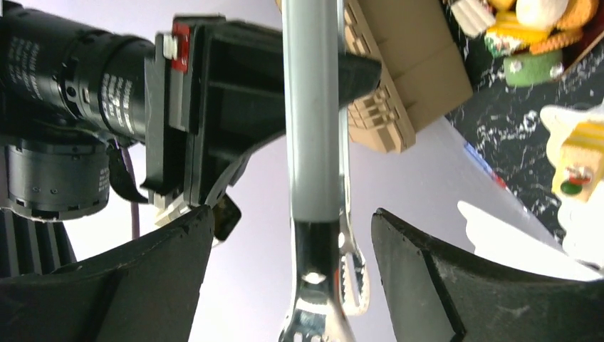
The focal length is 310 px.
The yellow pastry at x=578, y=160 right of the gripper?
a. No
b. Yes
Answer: b.
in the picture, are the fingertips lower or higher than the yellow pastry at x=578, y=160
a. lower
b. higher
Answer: a.
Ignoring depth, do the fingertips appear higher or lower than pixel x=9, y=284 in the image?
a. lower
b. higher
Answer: b.
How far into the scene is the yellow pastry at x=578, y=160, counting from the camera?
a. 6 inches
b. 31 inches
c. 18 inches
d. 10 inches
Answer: d.
